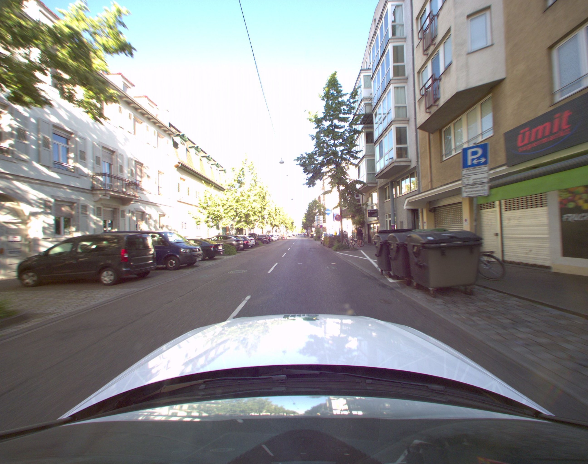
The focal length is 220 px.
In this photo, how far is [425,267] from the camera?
16.0 ft

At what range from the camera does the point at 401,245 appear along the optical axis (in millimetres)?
5882

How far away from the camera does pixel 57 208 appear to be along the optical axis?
11299 millimetres

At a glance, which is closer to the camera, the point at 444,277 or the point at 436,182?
the point at 444,277

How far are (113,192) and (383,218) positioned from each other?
20466 mm

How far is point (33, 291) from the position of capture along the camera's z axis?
6.85m

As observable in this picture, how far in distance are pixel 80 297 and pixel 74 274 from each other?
247 cm

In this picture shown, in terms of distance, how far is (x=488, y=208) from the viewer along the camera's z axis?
31.8 ft

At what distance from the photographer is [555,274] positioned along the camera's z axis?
6.23m

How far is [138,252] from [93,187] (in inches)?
338

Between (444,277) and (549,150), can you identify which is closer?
(444,277)

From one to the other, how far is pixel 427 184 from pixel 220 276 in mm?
12204

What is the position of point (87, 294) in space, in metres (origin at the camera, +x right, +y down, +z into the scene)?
(-5.97, 1.80, 6.24)

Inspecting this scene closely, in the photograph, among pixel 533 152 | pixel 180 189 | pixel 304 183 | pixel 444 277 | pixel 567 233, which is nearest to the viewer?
pixel 444 277

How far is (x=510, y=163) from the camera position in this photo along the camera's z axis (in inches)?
251

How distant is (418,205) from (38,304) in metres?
15.8

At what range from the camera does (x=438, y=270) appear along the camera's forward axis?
482cm

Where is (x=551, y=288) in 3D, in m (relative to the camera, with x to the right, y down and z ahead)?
(5.48, 1.23, 4.75)

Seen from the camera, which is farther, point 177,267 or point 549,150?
point 177,267

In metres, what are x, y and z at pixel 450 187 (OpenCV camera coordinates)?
(6.37, -1.78, 9.21)

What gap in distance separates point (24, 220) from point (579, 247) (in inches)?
803

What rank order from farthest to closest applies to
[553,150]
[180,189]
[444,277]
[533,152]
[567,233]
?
[180,189], [567,233], [533,152], [553,150], [444,277]

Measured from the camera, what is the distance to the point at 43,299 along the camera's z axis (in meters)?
5.87
